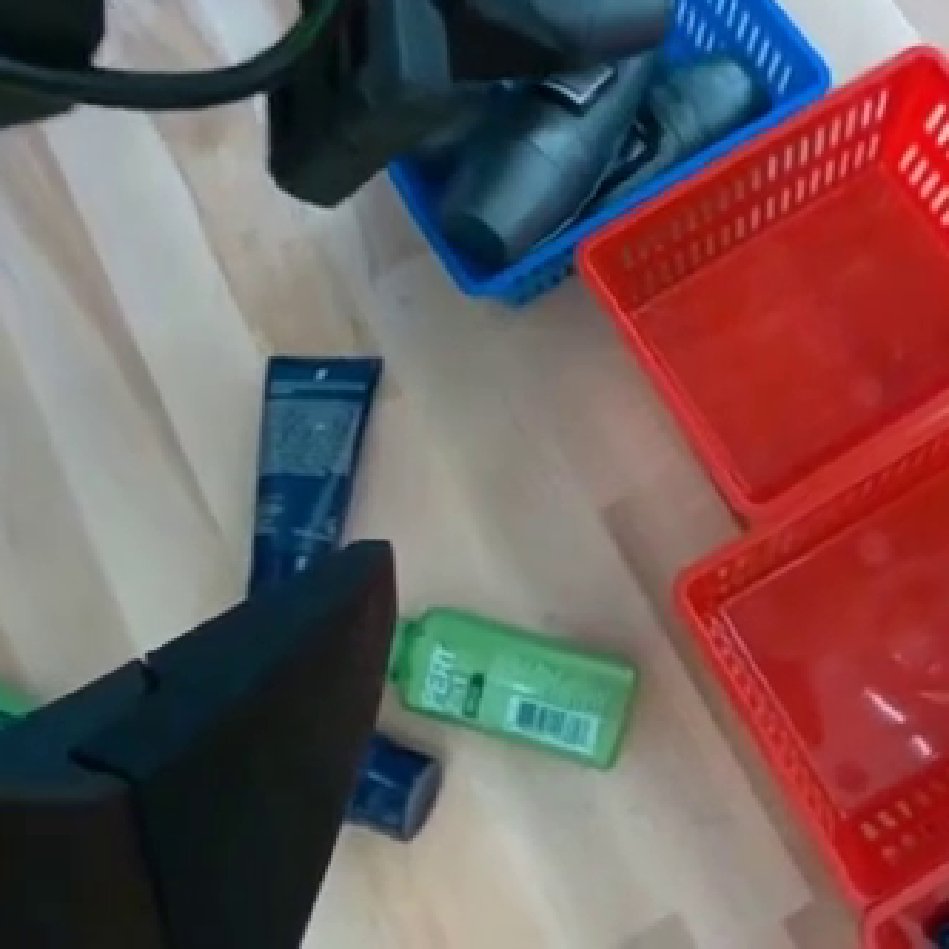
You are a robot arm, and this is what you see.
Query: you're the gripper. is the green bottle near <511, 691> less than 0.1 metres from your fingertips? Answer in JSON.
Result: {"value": false}
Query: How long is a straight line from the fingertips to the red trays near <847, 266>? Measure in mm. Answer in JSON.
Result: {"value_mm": 288}
